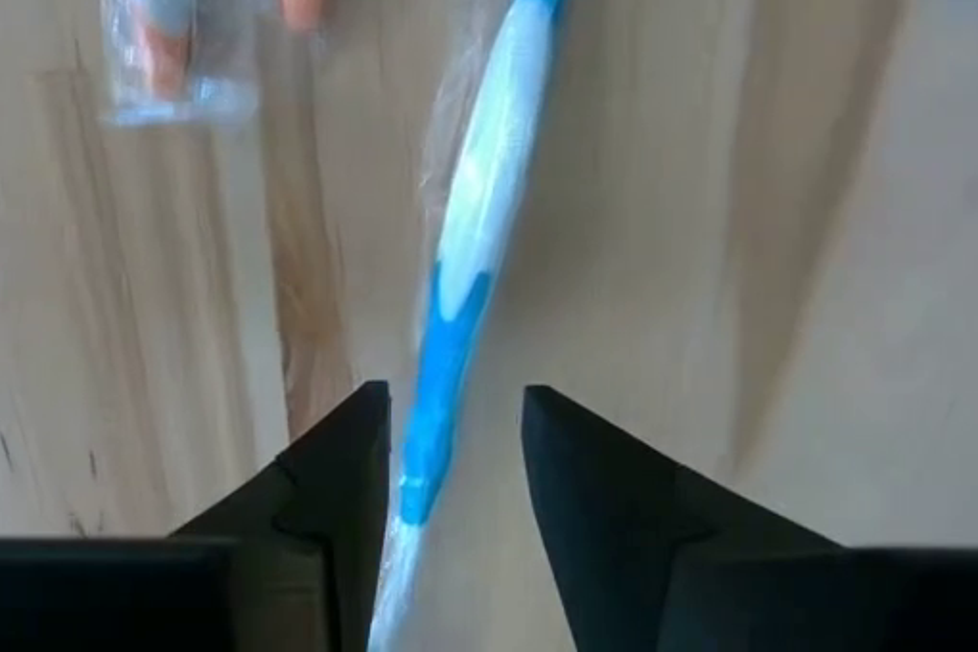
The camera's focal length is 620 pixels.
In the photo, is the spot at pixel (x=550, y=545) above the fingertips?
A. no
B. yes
A
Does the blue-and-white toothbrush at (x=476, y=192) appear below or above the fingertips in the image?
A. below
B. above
B
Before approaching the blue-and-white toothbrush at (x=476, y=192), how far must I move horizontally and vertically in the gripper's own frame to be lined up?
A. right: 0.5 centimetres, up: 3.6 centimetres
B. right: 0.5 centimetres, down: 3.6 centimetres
A
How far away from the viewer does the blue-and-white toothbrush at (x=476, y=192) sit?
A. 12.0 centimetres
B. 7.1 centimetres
A
